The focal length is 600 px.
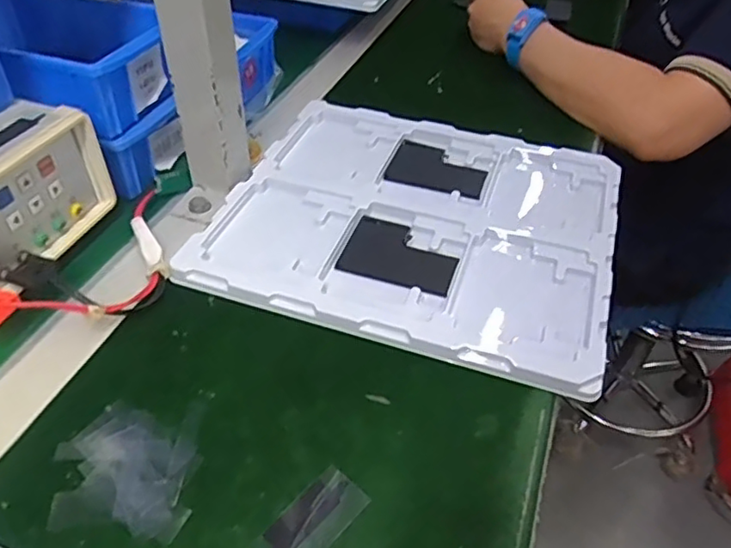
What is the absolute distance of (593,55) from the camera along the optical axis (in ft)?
2.05

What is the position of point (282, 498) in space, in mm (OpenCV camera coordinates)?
(-47, 128, 341)

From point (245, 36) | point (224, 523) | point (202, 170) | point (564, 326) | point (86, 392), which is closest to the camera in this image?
point (224, 523)

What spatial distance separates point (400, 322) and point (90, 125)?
0.896 ft

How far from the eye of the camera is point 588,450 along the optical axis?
1.12m

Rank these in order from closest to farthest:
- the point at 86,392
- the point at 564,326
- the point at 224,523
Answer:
the point at 224,523, the point at 86,392, the point at 564,326

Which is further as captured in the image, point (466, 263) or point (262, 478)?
point (466, 263)

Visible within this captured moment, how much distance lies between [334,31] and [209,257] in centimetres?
42.8

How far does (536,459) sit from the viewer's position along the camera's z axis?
0.36 m

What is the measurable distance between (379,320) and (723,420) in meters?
0.95

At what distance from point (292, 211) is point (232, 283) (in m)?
0.10

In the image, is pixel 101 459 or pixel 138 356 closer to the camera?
pixel 101 459

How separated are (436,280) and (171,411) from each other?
211mm

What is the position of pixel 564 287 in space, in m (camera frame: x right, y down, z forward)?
(0.153, 0.010, 0.461)

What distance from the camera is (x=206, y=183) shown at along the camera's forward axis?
52.8 cm

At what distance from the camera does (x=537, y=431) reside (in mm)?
379

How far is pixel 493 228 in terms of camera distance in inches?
19.43

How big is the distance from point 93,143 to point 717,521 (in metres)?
1.16

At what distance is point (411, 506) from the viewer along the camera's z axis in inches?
13.36

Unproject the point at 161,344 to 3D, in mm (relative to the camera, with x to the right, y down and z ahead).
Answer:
(-142, 49, 417)

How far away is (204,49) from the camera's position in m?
0.44

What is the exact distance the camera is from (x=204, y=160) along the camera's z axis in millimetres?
511
